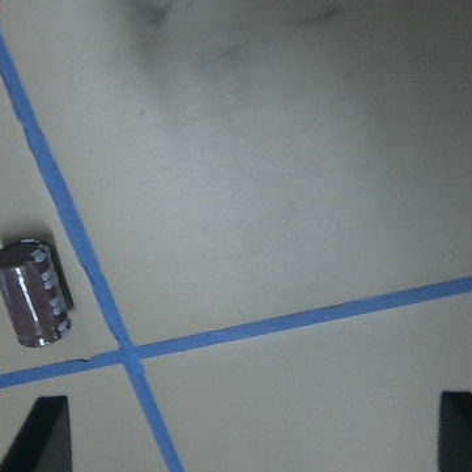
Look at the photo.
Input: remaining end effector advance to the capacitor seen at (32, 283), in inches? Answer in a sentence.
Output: The remaining forward travel before the fingers are even with the capacitor seen at (32, 283) is 5.9 inches.
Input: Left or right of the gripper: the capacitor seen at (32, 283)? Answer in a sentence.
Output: From the hand's current position, the capacitor seen at (32, 283) is to the left.
